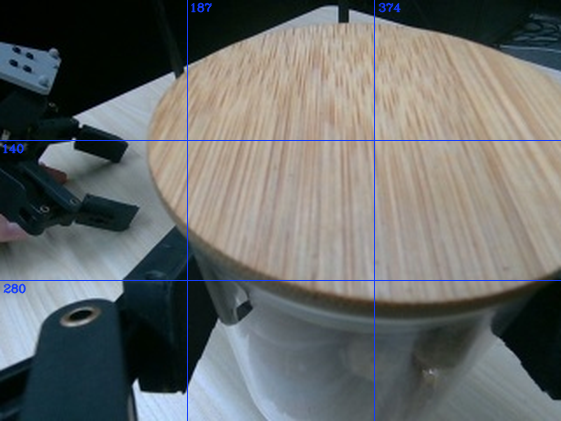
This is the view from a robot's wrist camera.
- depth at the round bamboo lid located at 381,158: 6.1 cm
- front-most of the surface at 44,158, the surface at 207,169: the surface at 207,169
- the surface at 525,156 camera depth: 5.9 cm
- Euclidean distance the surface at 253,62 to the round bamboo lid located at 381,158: 3.9 cm
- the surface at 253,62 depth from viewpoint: 8.3 cm
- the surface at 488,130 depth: 6.5 cm
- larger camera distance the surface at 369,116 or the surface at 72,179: the surface at 72,179
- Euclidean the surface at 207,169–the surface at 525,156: 5.2 cm
